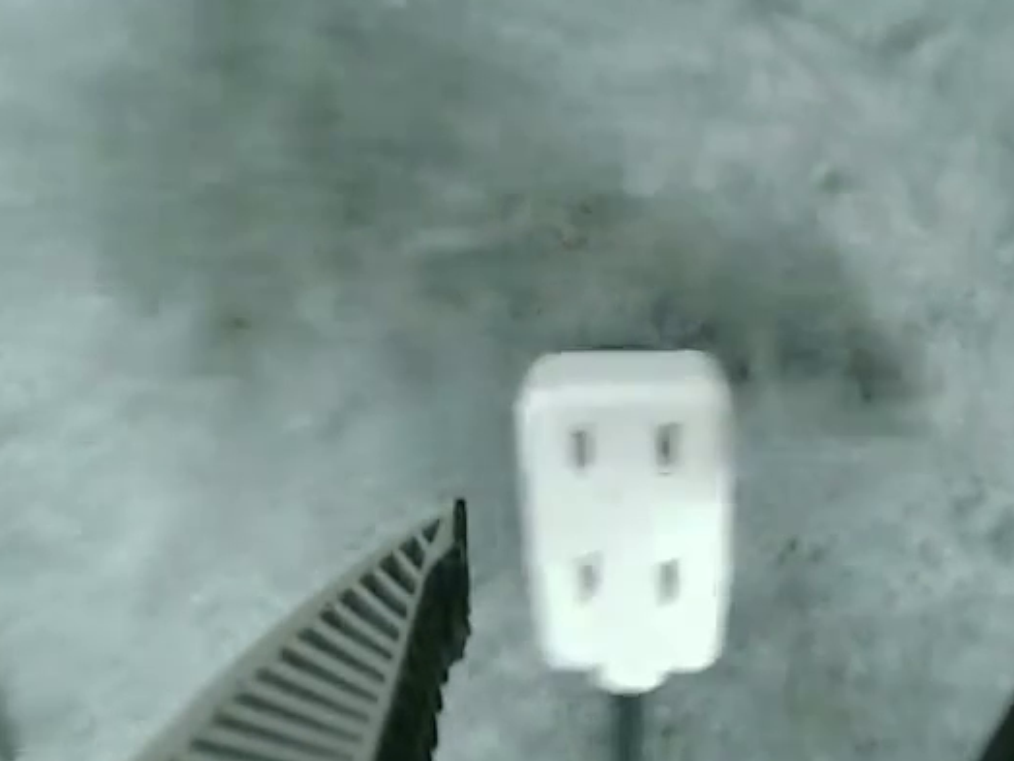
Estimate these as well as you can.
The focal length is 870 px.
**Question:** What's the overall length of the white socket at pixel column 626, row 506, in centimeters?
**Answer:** approximately 5.5 centimeters

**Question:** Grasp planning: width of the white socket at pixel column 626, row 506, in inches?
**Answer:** approximately 1.2 inches

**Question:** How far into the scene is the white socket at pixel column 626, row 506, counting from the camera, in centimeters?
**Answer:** approximately 13.0 centimeters

